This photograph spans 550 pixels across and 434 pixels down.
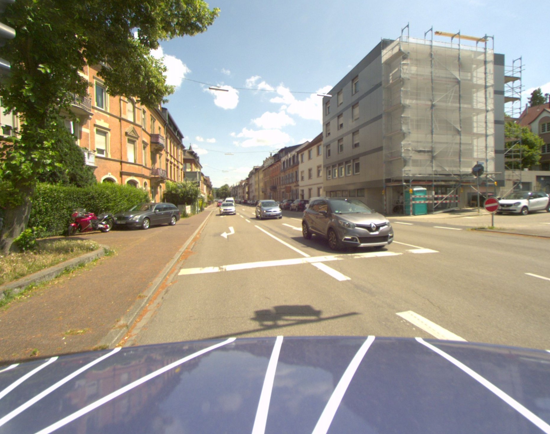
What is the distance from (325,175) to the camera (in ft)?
114

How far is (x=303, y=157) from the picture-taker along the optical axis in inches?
1821

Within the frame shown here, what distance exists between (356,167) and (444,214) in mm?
9618

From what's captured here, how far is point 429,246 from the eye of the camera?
8875 mm

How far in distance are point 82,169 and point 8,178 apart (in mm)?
2723

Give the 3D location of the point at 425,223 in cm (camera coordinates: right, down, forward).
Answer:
(919, 35, 1634)

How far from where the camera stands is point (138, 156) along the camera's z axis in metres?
23.0

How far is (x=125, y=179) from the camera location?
70.6 ft

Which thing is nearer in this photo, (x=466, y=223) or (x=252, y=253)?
(x=252, y=253)

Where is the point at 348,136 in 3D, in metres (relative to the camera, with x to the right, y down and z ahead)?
(7.93, -8.59, 28.27)

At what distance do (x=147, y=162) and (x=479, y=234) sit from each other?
25809mm

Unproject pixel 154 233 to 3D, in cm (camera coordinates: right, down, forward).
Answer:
(-616, 82, 1405)

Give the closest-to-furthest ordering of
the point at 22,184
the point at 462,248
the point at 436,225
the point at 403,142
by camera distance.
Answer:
the point at 22,184, the point at 462,248, the point at 436,225, the point at 403,142

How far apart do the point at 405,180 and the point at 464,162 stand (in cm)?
614

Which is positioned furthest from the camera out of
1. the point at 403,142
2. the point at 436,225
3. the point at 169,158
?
the point at 169,158

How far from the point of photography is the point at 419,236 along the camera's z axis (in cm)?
1103

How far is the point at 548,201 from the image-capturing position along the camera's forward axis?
17.8 metres

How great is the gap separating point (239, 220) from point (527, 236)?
1790cm

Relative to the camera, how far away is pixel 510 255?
23.5ft

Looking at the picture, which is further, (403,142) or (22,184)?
(403,142)

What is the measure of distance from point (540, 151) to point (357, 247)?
48579mm

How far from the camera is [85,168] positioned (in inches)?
565

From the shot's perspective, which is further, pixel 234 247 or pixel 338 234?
pixel 234 247
